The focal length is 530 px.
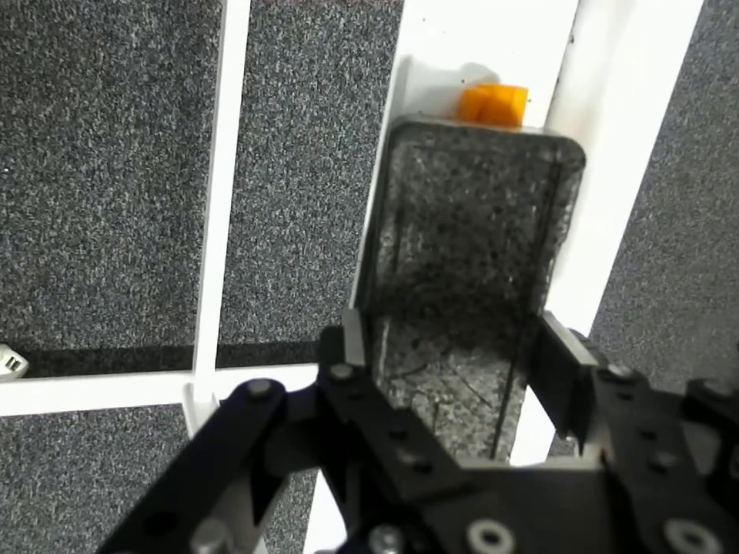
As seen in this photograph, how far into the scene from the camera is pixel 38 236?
2.680 feet

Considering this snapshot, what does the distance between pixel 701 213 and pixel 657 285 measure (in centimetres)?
22.8

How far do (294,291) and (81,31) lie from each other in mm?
561

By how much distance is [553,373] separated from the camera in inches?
5.87

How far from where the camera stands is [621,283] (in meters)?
1.495

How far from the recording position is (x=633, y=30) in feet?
0.562

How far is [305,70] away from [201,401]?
1.948 ft

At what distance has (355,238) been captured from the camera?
1069 mm

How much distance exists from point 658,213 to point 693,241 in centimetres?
19.8

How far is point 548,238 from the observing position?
151 millimetres

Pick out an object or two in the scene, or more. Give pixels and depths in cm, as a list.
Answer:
- white metal tray [489,38]: 16.4 cm

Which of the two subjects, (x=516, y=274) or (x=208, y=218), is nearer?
(x=516, y=274)

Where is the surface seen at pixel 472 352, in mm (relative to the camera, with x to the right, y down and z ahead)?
(31, 22, 159)

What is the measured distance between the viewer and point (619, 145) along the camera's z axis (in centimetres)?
17.7

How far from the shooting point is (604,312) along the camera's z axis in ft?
4.958

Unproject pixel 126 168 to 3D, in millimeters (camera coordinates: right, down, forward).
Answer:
(-397, -177, 840)

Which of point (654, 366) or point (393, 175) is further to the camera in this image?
point (654, 366)

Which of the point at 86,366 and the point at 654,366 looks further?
the point at 654,366
